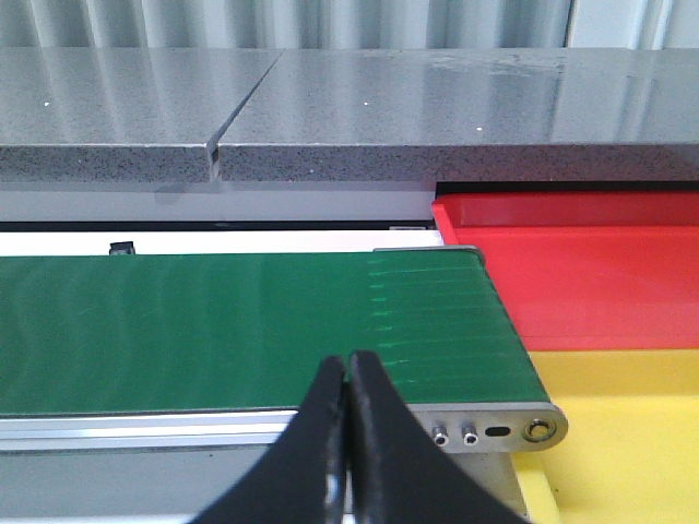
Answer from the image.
how far should the hand go to the side and up or down to be in front of the yellow tray at (624, 436)
Measure in cm. Tell me briefly.
Answer:
About 16.1cm right and 14.6cm down.
Moving forward 36cm along where it's aimed, does the hand stay short of the yellow tray at (624, 436)? Yes or no?
Answer:
No.
If we only count the gripper's forward direction, how far is the red tray at (590, 273) from the fingertips? Measure in cm. Tell me briefly.
Answer:
About 34.9cm.
Which direction, left or right, aligns the end effector with the red tray at (590, 273)? Tell me briefly.
Answer:
Should be right.
